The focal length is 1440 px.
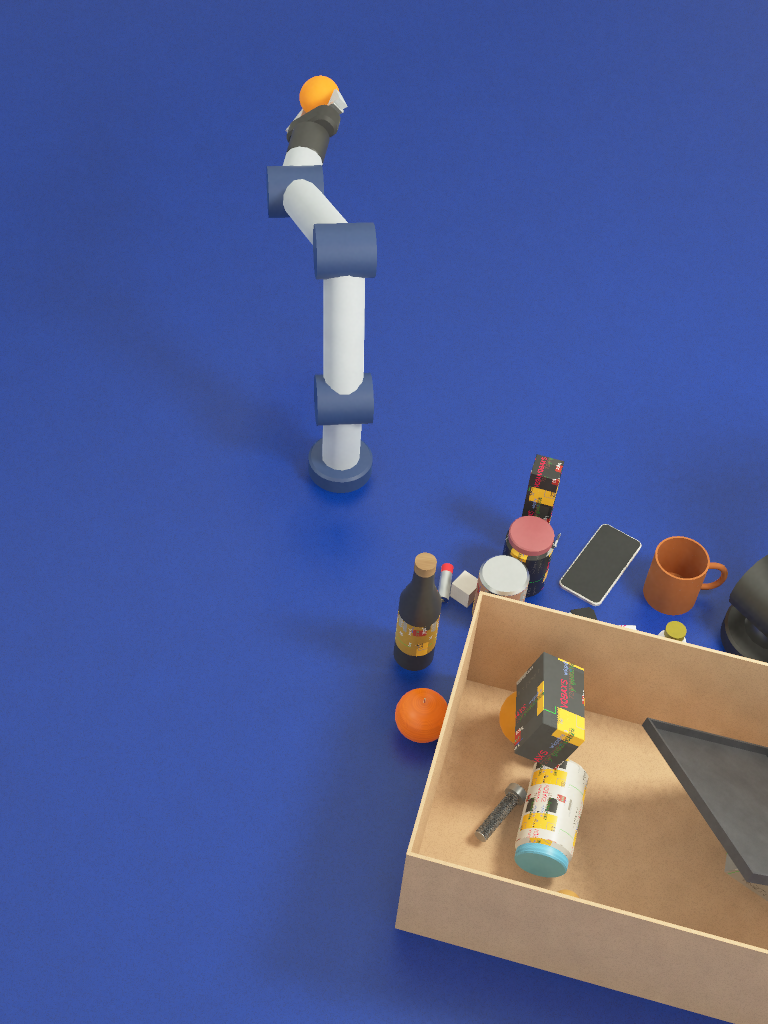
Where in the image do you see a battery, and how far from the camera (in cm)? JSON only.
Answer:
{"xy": [445, 582], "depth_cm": 220.5}

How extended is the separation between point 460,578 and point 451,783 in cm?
33.4

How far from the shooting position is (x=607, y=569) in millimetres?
2251

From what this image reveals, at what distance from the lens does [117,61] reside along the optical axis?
3.021m

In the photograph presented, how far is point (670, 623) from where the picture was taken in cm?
208.3

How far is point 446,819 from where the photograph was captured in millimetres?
1974

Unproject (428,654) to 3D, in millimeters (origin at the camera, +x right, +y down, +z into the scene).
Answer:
(65, 208, 2102)

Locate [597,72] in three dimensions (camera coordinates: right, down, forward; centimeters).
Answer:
(45.9, -94.4, 309.3)

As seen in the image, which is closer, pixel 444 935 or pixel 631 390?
pixel 444 935

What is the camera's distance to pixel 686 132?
2978mm

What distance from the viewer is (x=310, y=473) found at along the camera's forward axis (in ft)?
7.655

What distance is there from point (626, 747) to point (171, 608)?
0.703 metres

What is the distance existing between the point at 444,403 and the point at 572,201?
612 mm

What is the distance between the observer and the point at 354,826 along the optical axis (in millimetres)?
1963

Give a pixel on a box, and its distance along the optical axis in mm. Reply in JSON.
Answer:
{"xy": [550, 711], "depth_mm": 1867}

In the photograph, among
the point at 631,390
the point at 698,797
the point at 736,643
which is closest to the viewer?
the point at 698,797

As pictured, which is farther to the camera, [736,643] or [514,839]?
[736,643]

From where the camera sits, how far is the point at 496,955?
1.857 meters

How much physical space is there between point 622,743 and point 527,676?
0.211 metres
